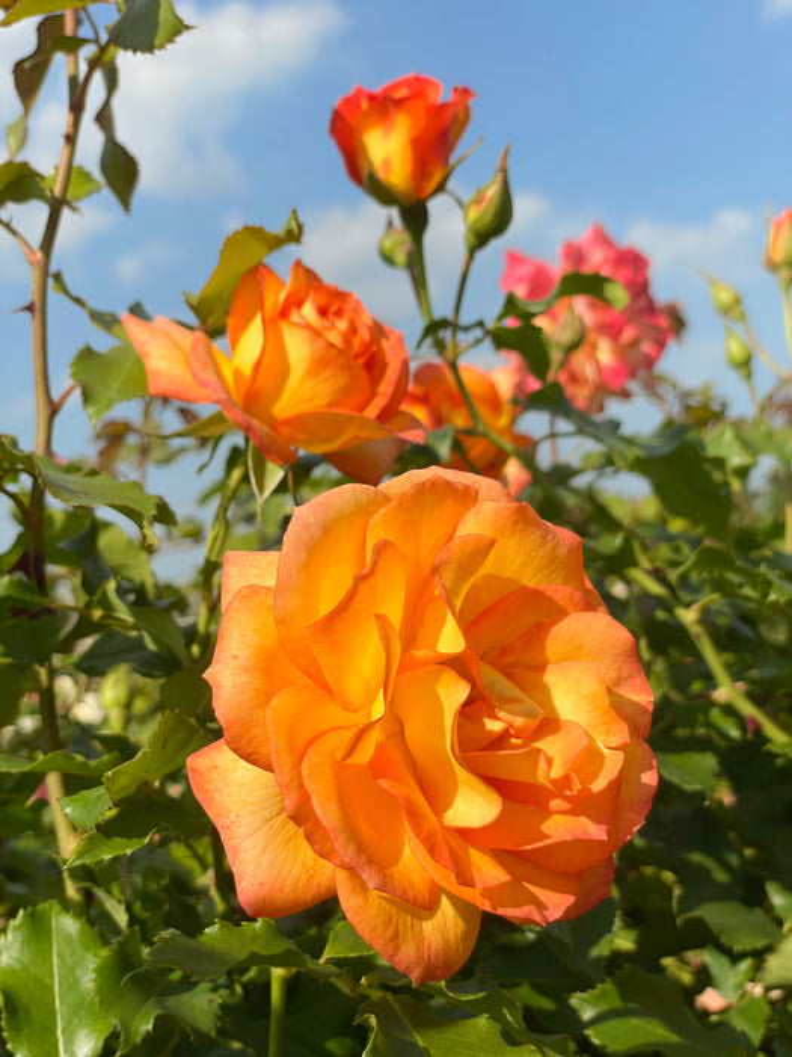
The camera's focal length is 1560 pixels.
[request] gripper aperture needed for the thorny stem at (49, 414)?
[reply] 5 mm
